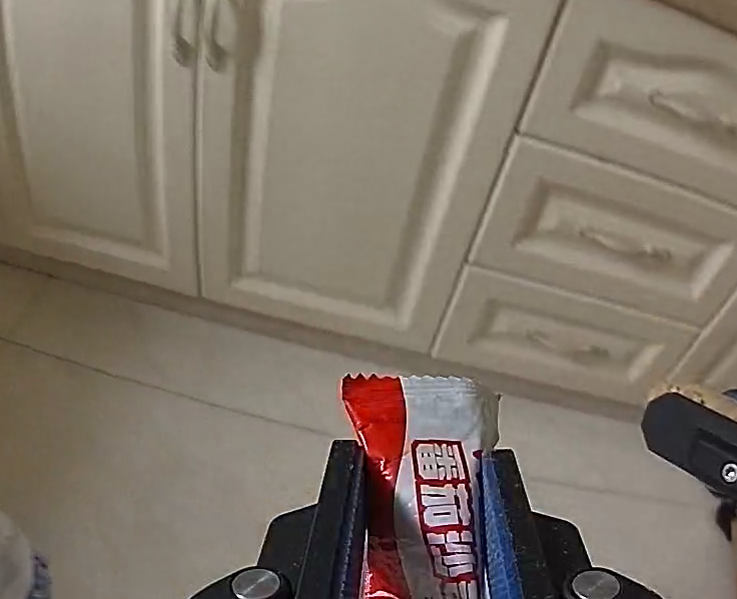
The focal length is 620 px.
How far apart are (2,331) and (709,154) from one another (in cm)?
117.9

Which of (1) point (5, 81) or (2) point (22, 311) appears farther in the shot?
(2) point (22, 311)

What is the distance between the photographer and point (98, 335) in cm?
104.6

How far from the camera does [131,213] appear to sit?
3.206 feet

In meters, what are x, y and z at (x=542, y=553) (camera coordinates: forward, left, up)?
(0.085, -0.025, -0.038)

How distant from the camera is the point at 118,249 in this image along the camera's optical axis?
1049 millimetres

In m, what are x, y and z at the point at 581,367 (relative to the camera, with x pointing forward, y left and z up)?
(1.045, -0.371, -0.119)

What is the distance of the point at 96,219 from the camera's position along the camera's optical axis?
3.291ft

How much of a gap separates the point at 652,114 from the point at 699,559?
77.8 cm

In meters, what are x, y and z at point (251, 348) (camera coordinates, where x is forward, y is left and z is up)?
(1.088, 0.206, -0.085)

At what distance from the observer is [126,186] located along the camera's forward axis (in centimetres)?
93.3

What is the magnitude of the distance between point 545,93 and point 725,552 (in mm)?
881

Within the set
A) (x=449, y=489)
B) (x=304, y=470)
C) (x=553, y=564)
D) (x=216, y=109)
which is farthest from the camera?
(x=304, y=470)

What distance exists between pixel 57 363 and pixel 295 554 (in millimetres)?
1051

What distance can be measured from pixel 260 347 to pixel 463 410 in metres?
0.99

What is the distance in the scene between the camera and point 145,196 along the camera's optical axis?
0.94m

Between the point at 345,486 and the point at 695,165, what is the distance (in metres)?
0.78

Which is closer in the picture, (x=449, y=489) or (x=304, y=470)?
(x=449, y=489)

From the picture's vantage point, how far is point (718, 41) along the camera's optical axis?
59.5 cm

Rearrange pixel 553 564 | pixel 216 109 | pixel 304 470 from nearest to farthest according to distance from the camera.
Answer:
pixel 553 564 → pixel 216 109 → pixel 304 470

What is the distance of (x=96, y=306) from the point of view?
1.09 m

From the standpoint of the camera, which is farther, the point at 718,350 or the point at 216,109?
the point at 718,350

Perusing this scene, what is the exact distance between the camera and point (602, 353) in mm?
1012
